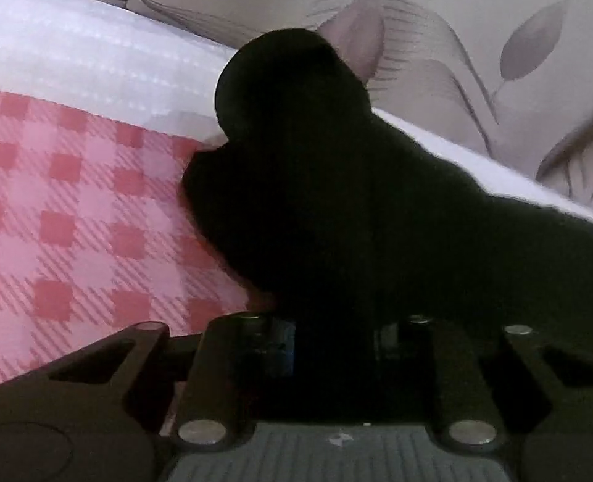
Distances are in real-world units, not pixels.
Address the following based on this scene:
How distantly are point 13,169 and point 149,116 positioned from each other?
0.220 ft

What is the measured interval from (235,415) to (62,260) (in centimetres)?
9.0

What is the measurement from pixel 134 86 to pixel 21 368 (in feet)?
0.43

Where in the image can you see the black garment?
[345,197]

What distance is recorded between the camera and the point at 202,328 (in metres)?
0.14

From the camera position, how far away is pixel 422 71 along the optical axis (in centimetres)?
29.7

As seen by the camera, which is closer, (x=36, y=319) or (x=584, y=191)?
(x=36, y=319)

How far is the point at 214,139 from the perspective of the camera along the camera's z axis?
0.20m

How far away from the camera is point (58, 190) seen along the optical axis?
0.14m

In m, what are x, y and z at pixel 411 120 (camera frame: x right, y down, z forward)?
(0.086, -0.091, 0.333)

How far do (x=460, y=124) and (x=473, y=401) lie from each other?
1.055ft

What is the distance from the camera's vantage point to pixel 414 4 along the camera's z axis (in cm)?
24.9

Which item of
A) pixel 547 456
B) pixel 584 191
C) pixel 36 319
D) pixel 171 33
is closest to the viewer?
pixel 547 456

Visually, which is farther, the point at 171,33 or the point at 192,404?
the point at 171,33

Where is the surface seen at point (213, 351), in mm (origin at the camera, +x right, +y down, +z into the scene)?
(-16, 21, 87)

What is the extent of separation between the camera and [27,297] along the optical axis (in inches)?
4.59

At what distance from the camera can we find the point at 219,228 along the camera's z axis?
160 millimetres

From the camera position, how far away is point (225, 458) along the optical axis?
2.35 inches
